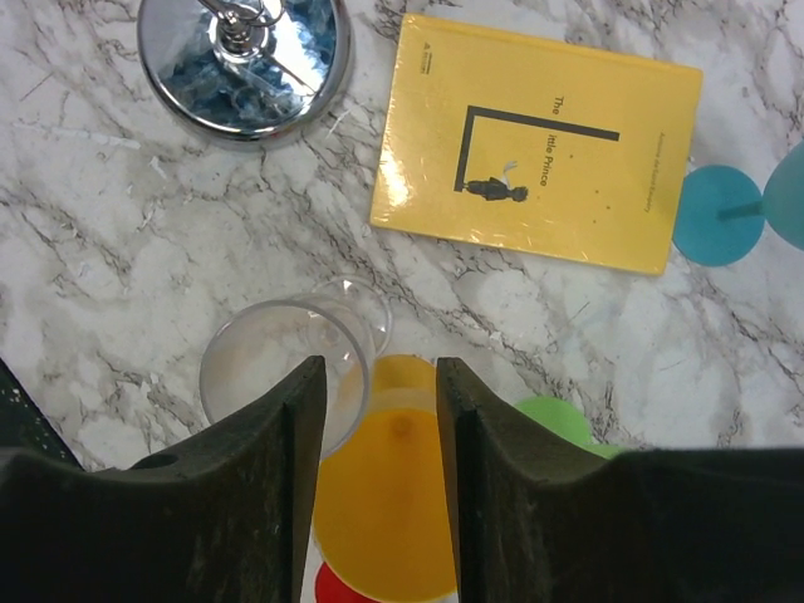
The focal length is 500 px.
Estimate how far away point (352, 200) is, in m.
0.358
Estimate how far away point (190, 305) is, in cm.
36.0
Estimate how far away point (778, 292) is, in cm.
37.2
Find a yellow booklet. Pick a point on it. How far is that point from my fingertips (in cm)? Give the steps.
Where the fingertips would meet: at (381, 364), depth ≈ 14.9 cm
Yellow booklet: at (534, 145), depth ≈ 34.5 cm
Forward = object depth - fingertip depth = 34.5 - 14.9 = 19.6 cm
Right of the fingertips ≈ 9.8 cm
Down from the fingertips ≈ -12.9 cm
Total distance = √(forward² + right² + down²) = √(19.6² + 9.8² + (-12.9)²) = 25.4 cm
